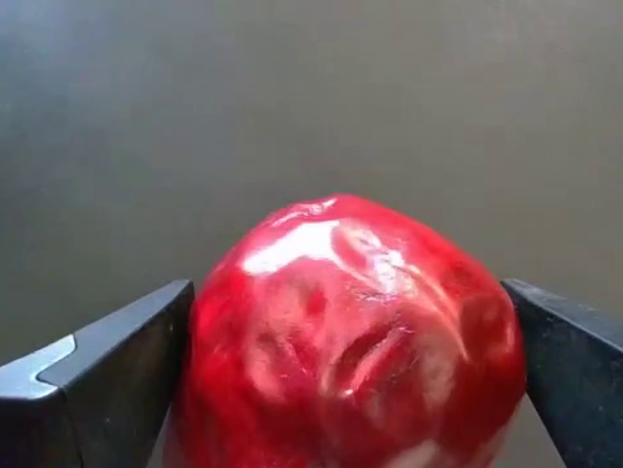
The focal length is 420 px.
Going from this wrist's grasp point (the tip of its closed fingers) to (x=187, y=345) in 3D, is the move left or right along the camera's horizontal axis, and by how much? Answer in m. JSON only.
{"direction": "left", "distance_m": 0.040}

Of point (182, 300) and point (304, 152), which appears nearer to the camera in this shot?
point (182, 300)

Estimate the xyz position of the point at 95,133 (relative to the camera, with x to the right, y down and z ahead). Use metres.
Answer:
(-0.092, -0.043, 0.178)

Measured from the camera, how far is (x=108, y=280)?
0.534 feet

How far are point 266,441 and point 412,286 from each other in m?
0.04

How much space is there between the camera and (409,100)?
19.2cm

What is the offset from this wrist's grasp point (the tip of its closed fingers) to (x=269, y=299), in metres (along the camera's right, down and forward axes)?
(-0.021, -0.006, -0.028)

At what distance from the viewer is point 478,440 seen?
0.08m

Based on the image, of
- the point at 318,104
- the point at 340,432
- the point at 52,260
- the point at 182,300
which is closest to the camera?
the point at 340,432

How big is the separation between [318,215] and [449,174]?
0.11m

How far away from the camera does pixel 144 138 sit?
17.9 centimetres

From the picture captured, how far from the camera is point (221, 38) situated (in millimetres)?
194

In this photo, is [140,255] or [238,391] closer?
[238,391]

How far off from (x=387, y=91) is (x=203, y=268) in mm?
114

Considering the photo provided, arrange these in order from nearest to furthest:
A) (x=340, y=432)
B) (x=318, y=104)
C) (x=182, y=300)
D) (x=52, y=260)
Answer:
1. (x=340, y=432)
2. (x=182, y=300)
3. (x=52, y=260)
4. (x=318, y=104)

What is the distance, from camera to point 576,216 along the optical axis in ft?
0.60

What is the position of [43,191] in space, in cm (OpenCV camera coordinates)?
(-10.8, -1.7, 17.0)

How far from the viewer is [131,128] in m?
0.18

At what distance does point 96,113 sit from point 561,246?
0.21 m

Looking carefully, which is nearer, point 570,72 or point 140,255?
point 140,255

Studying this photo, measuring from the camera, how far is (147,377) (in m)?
0.08

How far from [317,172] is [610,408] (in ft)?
0.44

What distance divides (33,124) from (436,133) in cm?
17.5

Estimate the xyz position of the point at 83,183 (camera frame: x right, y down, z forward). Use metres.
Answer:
(-0.093, -0.020, 0.172)

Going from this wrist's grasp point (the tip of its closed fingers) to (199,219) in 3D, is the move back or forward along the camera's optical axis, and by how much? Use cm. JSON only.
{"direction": "forward", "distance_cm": 6.3}

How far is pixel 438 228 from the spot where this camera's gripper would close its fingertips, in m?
0.08

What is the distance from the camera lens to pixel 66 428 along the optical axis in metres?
0.06
